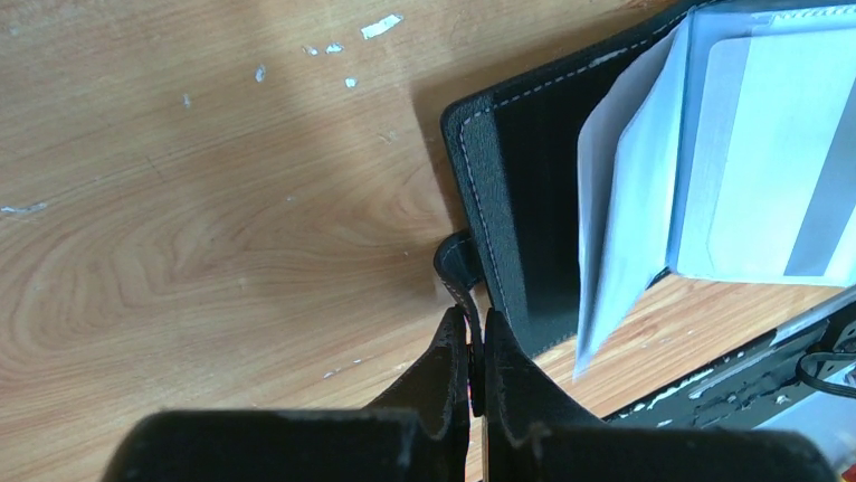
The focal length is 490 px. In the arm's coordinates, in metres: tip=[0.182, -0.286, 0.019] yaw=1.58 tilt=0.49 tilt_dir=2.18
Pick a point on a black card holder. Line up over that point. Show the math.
Black card holder: pixel (511, 128)
Spot straight below the gripper: (464, 297)
Gap right in the image ≈ 0.010 m
Gap up in the image ≈ 0.058 m
Image right, in the arm's axes = (cos(yaw), sin(yaw)) = (cos(1.58), sin(1.58)) = (-0.009, 1.000)
Image up, in the arm's axes = (-sin(yaw), cos(yaw)) = (-1.000, -0.009)
Move = gap right × image right + gap up × image up = 0.010 × (-0.009, 1.000) + 0.058 × (-1.000, -0.009) = (-0.058, 0.009) m
Goal = tip + move = (0.182, -0.286) + (-0.058, 0.009) = (0.124, -0.277) m
Length of the move = √((-0.058)² + 0.009²) = 0.059 m
Already lined up (within 0.02 m)? 0.059 ≥ 0.02, so no
